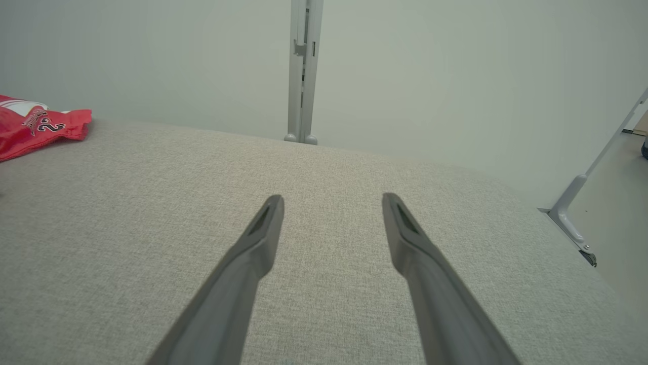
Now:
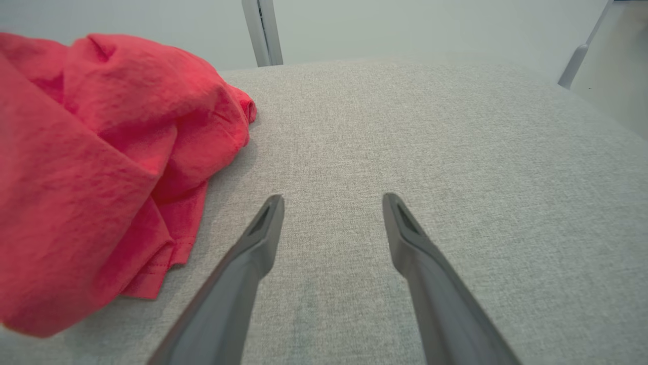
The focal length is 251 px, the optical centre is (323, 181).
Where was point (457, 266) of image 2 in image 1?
out of view
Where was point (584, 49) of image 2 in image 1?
[582, 179]
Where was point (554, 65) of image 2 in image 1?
[554, 188]
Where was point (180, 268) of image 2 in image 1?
hidden
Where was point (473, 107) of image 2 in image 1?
[471, 238]
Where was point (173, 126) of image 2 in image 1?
moved
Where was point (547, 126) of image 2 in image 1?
[534, 274]
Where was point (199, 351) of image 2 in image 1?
on the gripper
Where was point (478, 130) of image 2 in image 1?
[472, 265]
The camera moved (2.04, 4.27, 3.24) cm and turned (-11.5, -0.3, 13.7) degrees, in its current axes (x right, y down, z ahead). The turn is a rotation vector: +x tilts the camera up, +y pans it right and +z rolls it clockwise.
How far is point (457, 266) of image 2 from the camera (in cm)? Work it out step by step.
Same point in image 1: out of view, so can't triangulate
Depth ≈ 14.1 cm
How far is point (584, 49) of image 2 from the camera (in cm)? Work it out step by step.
Same point in image 1: (582, 179)
Lens distortion: too large to triangulate
Depth ≈ 74.9 cm
